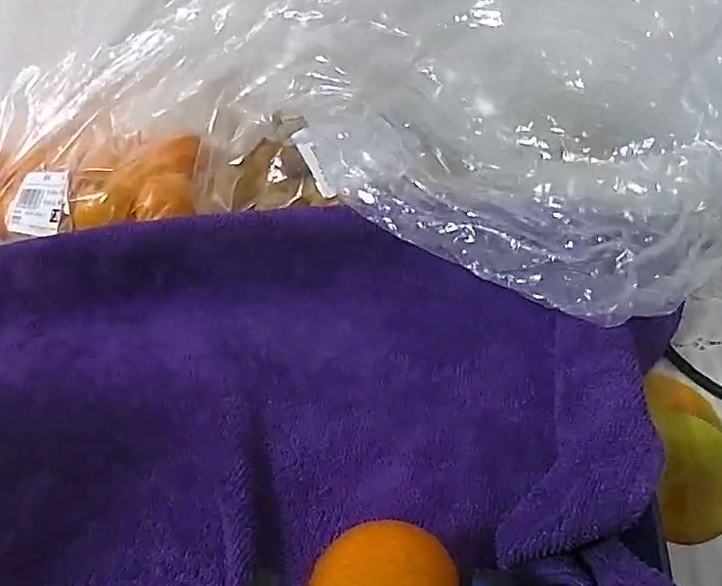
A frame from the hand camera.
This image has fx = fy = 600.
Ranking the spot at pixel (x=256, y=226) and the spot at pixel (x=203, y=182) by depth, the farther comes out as the spot at pixel (x=203, y=182).
